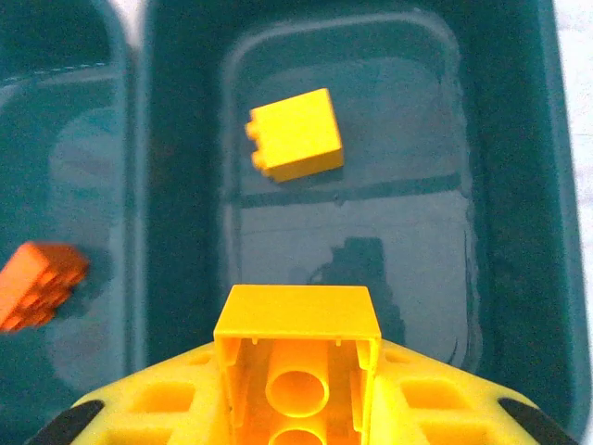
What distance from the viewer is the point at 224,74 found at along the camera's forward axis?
21.3 centimetres

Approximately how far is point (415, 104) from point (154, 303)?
0.542ft

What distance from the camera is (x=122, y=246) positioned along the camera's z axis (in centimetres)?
14.9

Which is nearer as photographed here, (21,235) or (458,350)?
(458,350)

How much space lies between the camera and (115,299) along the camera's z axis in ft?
0.48

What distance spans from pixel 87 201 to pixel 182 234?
93 millimetres

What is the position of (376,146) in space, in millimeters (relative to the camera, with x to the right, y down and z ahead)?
(46, -43, 199)

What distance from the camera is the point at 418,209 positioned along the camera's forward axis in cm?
19.2

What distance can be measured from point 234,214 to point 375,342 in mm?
152

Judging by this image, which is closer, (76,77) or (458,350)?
(458,350)

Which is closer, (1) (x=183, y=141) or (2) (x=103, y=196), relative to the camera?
(1) (x=183, y=141)

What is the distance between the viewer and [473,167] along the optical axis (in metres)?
0.19

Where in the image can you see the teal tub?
(547, 184)

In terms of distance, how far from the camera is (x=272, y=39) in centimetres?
21.1

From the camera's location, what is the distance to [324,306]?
0.08 metres

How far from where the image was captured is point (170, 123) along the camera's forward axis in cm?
16.8

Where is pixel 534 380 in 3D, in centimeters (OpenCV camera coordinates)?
(9.3, 6.0, 13.8)

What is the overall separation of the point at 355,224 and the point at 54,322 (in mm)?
193
